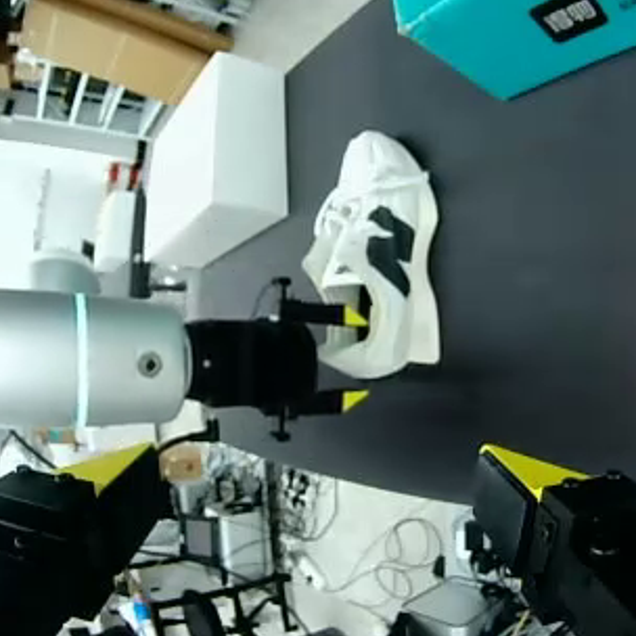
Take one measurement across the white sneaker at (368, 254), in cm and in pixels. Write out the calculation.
Actual span ≈ 13.4 cm
Opposite edges: (306, 256), (427, 254)
Span in the image = √((427 − 306)² + (256 − 254)²) = 121 px
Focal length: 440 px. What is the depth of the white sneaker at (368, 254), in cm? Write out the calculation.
Depth = focal length × actual span / span in the image = 440 × 13.4 / 121 = 48.7 cm
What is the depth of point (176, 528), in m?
2.04
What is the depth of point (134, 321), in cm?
28.6
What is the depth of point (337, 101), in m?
0.64
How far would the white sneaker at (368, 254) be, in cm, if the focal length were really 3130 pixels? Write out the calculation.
Depth = focal length × actual span / span in the image = 3130 × 13.4 / 121 = 346.6 cm
